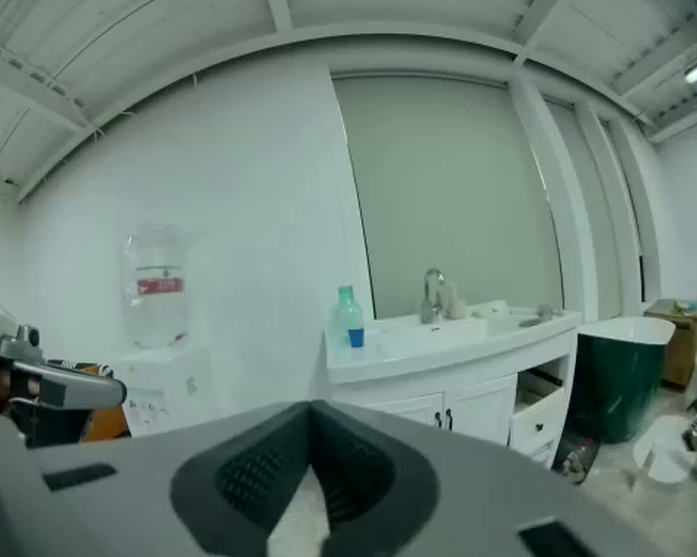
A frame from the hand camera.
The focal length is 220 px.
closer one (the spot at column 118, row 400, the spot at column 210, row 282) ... spot at column 118, row 400
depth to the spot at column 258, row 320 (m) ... 1.071
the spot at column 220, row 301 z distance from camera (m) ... 1.063
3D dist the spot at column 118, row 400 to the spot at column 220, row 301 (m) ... 1.071
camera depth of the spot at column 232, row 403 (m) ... 1.032
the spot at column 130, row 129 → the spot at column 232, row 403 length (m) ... 2.311
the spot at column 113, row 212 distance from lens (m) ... 1.037
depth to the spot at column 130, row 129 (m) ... 1.080
